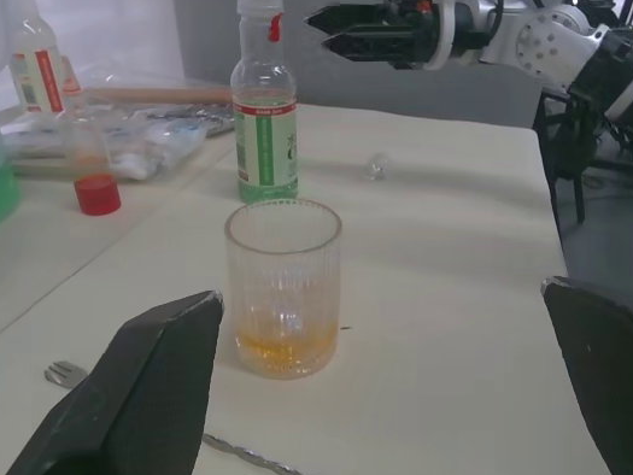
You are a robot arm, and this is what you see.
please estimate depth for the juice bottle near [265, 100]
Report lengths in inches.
17.4 inches
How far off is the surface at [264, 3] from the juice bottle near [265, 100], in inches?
3.1 inches
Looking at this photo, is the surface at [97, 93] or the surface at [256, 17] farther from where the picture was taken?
The surface at [97, 93]
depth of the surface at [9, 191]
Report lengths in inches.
18.4 inches
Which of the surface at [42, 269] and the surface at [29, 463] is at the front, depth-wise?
The surface at [29, 463]
